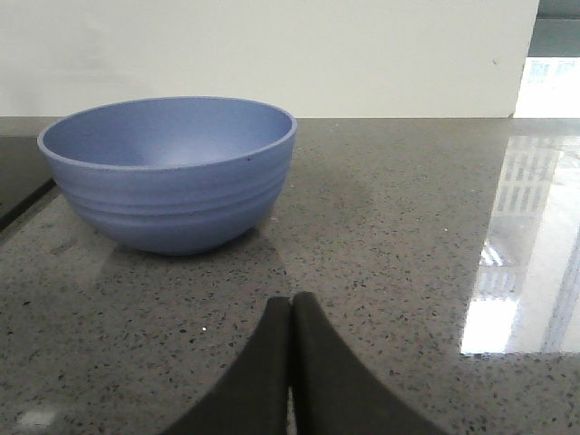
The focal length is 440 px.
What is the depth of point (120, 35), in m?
0.520
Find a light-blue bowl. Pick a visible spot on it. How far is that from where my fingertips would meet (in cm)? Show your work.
Where the fingertips would meet: pixel (296, 328), depth ≈ 11.7 cm
Light-blue bowl: pixel (174, 176), depth ≈ 20.9 cm
Ahead = object depth − fingertip depth = 20.9 − 11.7 = 9.2 cm
Right of the fingertips ≈ -5.7 cm
Down from the fingertips ≈ -4.7 cm
Distance = √(ahead² + right² + down²) = √(9.2² + (-5.7)² + (-4.7)²) = 11.8 cm
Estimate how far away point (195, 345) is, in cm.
20.6
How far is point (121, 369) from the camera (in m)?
0.194
